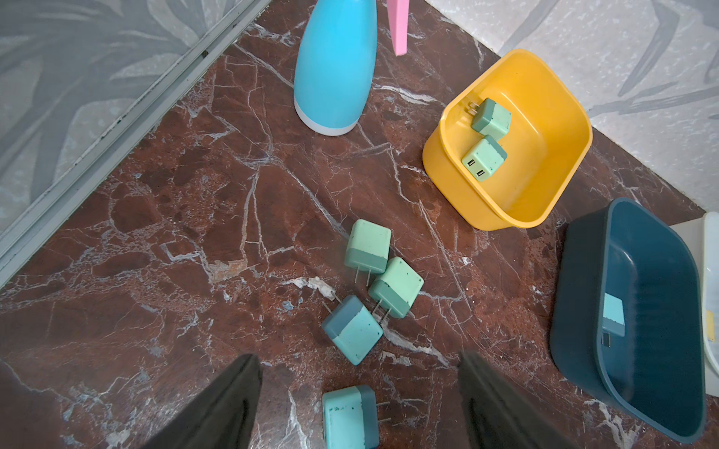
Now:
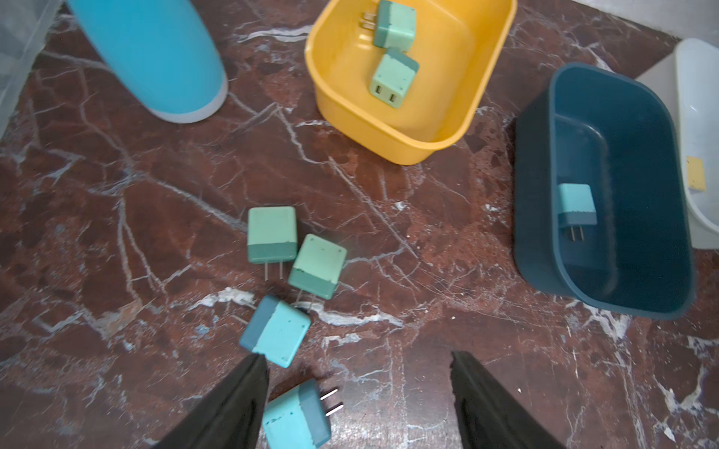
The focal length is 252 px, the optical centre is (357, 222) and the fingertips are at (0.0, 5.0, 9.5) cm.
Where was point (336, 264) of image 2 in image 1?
[414, 290]
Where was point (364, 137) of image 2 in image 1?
[457, 195]
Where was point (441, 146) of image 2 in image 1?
[523, 225]
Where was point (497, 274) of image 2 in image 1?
[532, 350]
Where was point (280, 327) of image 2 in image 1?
[361, 327]
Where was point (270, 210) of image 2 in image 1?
[374, 226]
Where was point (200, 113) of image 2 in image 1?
[334, 131]
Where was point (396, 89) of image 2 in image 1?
[486, 167]
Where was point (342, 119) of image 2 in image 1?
[446, 174]
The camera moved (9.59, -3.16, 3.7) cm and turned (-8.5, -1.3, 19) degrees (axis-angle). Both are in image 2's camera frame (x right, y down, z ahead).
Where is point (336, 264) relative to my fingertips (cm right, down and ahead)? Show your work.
In image 1: (414, 290)
Lens distortion: small
Without the rotation = (414, 290) rotated by (8.5, 1.3, -19) degrees = (431, 230)
Parallax in x = 431 − 336 = 95 px
Pixels from centre = 431 − 357 = 74 px
Depth = (focal length × move right − pixels from centre × move ahead) ÷ parallax = (252 × 9.59 − 74 × 3.7) ÷ 95 = (2416.68 − 273.8) ÷ 95 = 2142.88 ÷ 95 = 22.6 cm
Right of the camera ≈ -1.9 cm
Down from the camera ≈ 3.5 cm
From the fingertips = (right, down, depth) − fingertips = (-1.9, 3.5, 22.6) − (0.0, 5.0, 9.5) = (-1.9, -1.5, 13.1) cm
If I closed now, would that point be between the fingertips? no
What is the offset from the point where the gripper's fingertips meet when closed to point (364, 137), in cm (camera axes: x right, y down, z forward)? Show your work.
In image 1: (457, 195)
Lens distortion: small
Without the rotation = (457, 195) rotated by (8.5, 1.3, -19) degrees = (446, 123)
Parallax in x = 446 − 364 = 82 px
Pixels from centre = 446 − 357 = 89 px
Depth = (focal length × move right − pixels from centre × move ahead) ÷ parallax = (252 × 9.59 − 89 × 3.7) ÷ 82 = (2416.68 − 329.3) ÷ 82 = 2087.38 ÷ 82 = 25.5 cm
Right of the camera ≈ 0.7 cm
Down from the camera ≈ -8.1 cm
From the fingertips = (right, down, depth) − fingertips = (0.7, -8.1, 25.5) − (0.0, 5.0, 9.5) = (0.7, -13.1, 16.0) cm
If I closed now, would that point be between the fingertips? no
